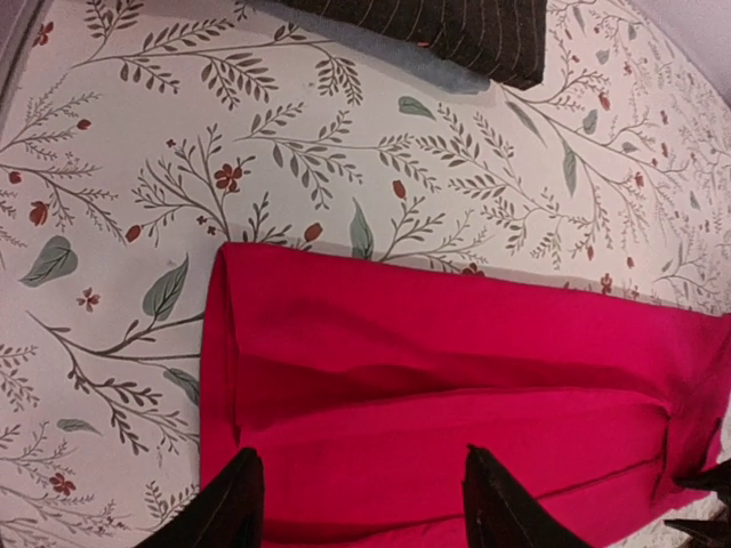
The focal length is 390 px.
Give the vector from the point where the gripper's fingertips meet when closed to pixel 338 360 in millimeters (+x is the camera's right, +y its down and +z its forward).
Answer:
(-11, -10, 83)

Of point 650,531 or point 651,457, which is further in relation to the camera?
point 650,531

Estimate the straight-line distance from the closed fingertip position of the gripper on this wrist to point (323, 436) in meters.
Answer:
0.09

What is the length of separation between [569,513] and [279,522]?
23.4 cm

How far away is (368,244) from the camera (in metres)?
0.19

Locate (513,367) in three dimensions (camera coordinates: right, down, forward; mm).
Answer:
(91, 59, 217)

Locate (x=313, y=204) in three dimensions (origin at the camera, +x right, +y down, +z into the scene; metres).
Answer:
(-0.023, -0.031, 0.183)

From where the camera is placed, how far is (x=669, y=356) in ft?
0.93

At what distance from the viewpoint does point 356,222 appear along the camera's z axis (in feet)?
0.62

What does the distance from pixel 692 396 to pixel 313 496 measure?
1.354 feet

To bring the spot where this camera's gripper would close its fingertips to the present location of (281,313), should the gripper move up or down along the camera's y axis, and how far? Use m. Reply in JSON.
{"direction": "up", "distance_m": 0.033}

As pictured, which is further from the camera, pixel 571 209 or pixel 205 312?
pixel 571 209

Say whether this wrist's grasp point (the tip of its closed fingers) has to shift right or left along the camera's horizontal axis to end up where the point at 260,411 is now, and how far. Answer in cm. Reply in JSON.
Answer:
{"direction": "left", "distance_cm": 4.7}

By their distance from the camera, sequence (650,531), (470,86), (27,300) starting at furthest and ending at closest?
(650,531) > (470,86) > (27,300)

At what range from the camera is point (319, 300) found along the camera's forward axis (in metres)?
0.17

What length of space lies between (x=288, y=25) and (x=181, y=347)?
17.1 cm

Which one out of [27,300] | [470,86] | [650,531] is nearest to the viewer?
[27,300]

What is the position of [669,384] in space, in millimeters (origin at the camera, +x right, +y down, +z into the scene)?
(301, 113, 287)

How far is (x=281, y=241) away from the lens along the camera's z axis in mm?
178

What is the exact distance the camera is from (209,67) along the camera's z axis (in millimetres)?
164

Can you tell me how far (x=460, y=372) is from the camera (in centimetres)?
20.4

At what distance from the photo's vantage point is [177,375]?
162 mm

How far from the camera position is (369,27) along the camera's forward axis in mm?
160

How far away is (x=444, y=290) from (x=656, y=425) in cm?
29.6

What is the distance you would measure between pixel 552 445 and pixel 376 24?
282 mm

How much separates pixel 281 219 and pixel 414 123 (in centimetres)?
8.9

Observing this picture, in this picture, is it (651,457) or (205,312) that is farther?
(651,457)
